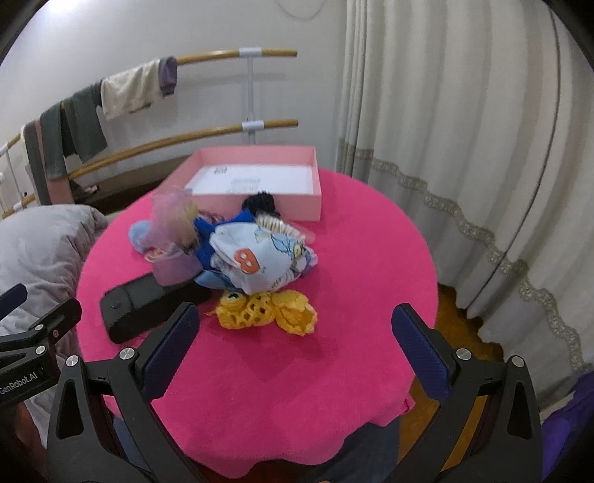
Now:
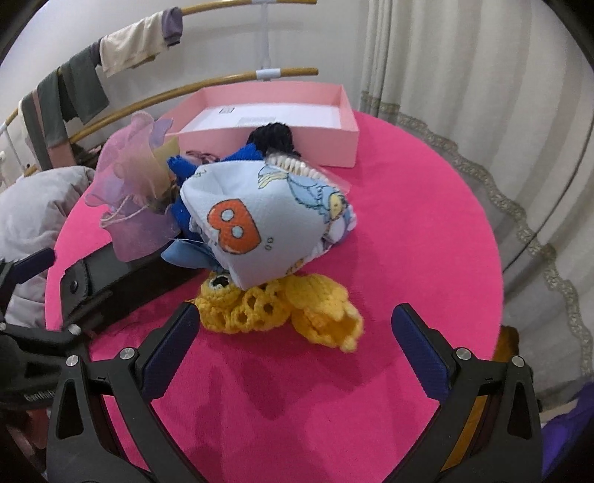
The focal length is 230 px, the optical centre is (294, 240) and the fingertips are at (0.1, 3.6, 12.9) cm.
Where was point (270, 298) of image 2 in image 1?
[263, 305]
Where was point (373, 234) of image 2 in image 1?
[331, 267]
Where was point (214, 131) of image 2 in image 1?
[216, 195]
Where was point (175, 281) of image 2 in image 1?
[198, 299]
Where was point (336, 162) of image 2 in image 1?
[306, 218]
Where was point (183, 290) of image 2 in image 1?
[204, 306]
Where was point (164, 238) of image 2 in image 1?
[195, 270]
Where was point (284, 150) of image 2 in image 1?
[268, 211]
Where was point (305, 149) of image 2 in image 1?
[283, 210]
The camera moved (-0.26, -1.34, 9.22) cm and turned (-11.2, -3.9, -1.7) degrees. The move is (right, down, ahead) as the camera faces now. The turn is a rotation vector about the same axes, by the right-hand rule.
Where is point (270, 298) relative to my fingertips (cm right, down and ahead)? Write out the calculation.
Same point in image 1: (263, 305)
Lens distortion: small
Without the rotation = (263, 305) rotated by (11.2, 3.9, 1.7) degrees = (278, 257)
Parallax in y = 257 - 298 = -41 px
Pixels from centre = 257 - 240 = 17 px
Depth = (focal length × move down - pixels from centre × move ahead) / parallax = (230 × (-1.34) - 17 × 9.22) / (-41) = (-308.2 - 156.74) / (-41) = -464.94 / (-41) = 11.3 cm
Right of the camera ≈ -1.2 cm
Down from the camera ≈ 3.0 cm
Offset = (right, down, depth) - fingertips = (-1.2, 3.0, 11.3) - (0.1, 3.6, 12.9) = (-1.3, -0.6, -1.6) cm
Would the fingertips close on that exact spot? maybe
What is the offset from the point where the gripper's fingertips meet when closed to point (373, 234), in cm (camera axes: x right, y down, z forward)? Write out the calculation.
Same point in image 1: (331, 267)
Lens distortion: too large to triangulate
Depth by eye ≈ 18.8 cm
Right of the camera ≈ 6.7 cm
Down from the camera ≈ -0.5 cm
Offset = (right, down, depth) - fingertips = (6.7, -0.5, 18.8) - (0.1, 3.6, 12.9) = (6.6, -4.1, 5.9) cm
Would the fingertips close on that exact spot? no
